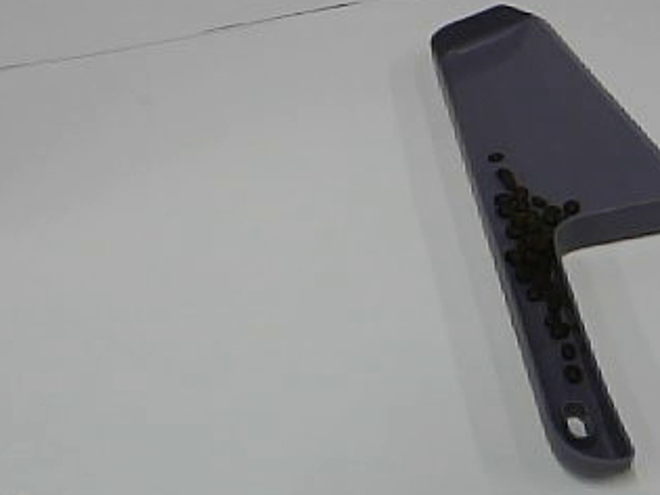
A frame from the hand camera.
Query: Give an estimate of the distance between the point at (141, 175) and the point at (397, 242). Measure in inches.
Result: 6.7
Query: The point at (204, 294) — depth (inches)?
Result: 21.4
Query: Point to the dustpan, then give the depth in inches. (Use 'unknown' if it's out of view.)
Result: (550, 112), 23.9 inches
